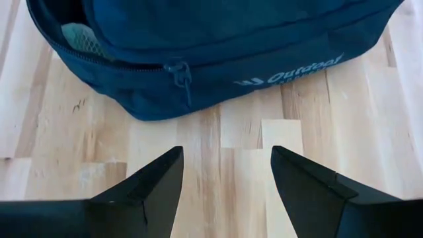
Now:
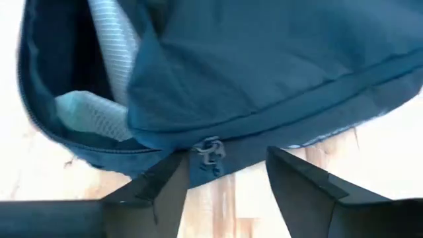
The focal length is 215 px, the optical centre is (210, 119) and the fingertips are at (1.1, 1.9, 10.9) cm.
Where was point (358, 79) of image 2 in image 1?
[315, 23]
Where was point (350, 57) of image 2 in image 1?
[309, 3]
